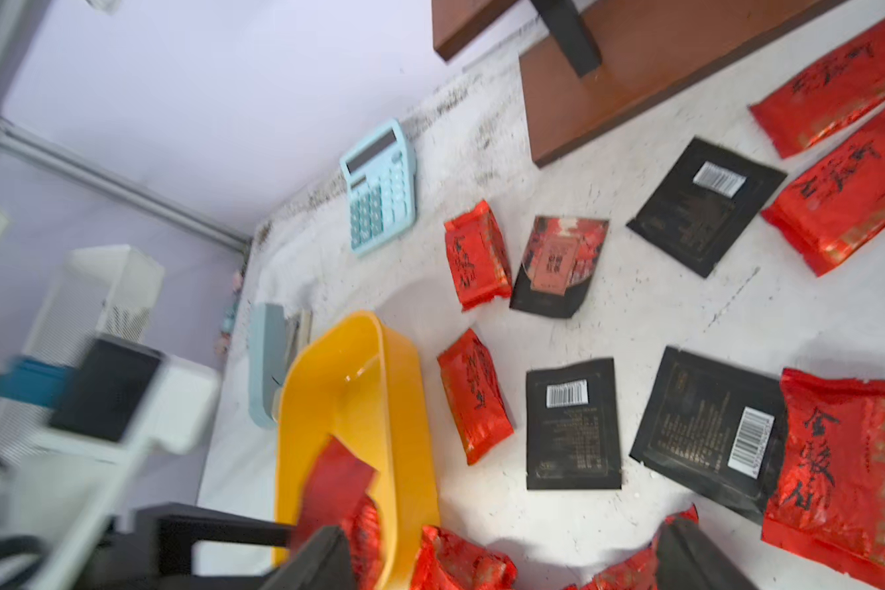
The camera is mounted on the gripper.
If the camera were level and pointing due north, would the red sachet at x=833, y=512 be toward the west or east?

east

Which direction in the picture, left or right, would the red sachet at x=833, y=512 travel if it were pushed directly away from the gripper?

right

